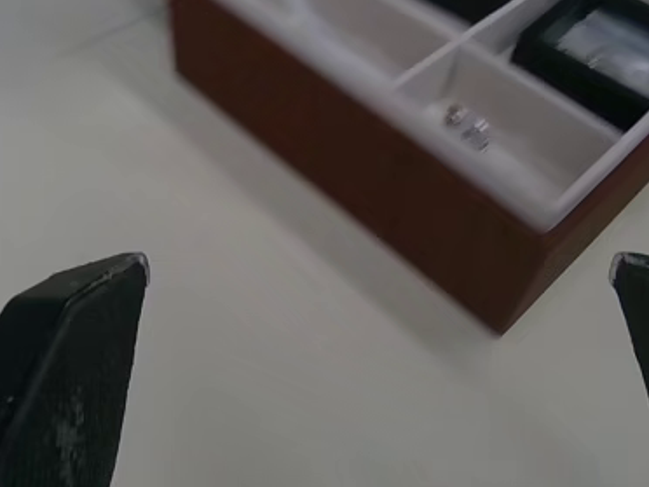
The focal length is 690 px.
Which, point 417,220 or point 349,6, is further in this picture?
point 349,6

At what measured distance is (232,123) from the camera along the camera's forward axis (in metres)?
0.27

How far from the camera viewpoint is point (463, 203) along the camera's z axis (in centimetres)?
20.0

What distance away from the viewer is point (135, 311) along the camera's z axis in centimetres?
9.6

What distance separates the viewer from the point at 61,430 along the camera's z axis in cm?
7.0

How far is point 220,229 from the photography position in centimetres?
24.2

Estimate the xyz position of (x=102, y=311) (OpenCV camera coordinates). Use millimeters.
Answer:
(-26, 8, 82)

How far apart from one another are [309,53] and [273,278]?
0.245ft

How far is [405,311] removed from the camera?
228mm

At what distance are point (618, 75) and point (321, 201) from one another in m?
0.14

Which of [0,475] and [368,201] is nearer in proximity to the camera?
[0,475]

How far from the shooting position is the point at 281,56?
0.734 feet

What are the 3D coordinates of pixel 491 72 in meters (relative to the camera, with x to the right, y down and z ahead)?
(0.064, -0.066, 0.263)

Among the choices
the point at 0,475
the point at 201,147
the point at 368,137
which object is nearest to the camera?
the point at 0,475

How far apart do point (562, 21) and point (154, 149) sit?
0.599 ft

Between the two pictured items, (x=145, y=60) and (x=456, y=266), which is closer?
(x=456, y=266)

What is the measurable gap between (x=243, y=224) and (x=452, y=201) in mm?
79

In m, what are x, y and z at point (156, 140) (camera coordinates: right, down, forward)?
(-0.066, -0.040, 0.266)

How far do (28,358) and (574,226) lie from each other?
0.530 feet

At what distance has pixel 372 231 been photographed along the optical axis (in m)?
0.24

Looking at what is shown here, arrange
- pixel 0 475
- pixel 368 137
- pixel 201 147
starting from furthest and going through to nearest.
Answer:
pixel 201 147 > pixel 368 137 > pixel 0 475

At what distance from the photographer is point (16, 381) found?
6.3 cm
